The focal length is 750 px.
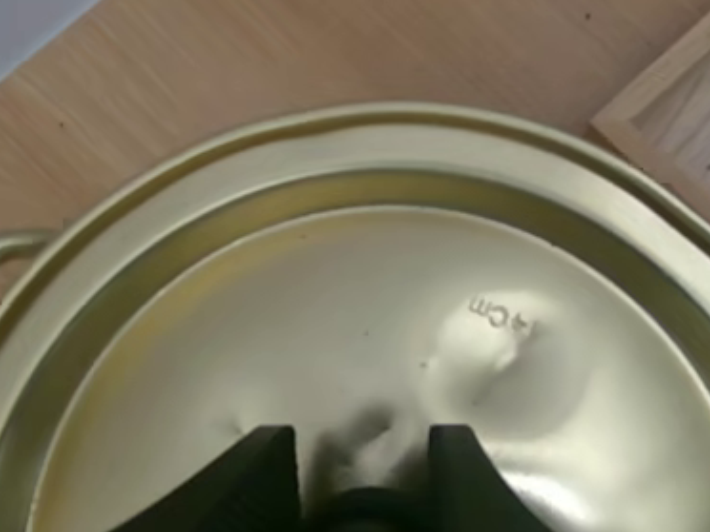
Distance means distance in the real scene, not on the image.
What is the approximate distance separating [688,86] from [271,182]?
13.9cm

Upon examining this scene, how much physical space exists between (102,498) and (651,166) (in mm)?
155

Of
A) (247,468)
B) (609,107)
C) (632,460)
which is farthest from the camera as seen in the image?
(609,107)

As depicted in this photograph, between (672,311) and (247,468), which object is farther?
(672,311)

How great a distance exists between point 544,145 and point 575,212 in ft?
0.046

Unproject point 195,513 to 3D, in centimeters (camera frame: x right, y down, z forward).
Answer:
(-1.9, 3.1, 9.4)

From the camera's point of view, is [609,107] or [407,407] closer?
[407,407]

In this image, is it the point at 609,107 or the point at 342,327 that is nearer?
the point at 342,327

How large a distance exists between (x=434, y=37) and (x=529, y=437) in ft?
0.484

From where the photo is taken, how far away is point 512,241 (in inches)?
5.62

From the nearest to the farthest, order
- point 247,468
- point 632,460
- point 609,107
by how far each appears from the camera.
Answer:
point 247,468, point 632,460, point 609,107

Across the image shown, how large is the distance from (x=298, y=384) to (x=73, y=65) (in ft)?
0.539

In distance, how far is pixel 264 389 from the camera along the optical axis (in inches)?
5.73

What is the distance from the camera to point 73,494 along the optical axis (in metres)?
0.148

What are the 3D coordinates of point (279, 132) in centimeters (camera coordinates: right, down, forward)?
(-1.4, -2.5, 14.4)

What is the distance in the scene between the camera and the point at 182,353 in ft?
0.488

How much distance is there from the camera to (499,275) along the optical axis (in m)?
0.142

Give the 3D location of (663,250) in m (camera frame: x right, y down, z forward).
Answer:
(0.058, -0.003, 0.134)

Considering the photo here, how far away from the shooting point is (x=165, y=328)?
150mm

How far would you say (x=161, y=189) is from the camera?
0.145 m

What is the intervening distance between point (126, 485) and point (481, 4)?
0.178 metres

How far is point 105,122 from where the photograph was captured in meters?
0.250

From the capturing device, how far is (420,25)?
241 mm
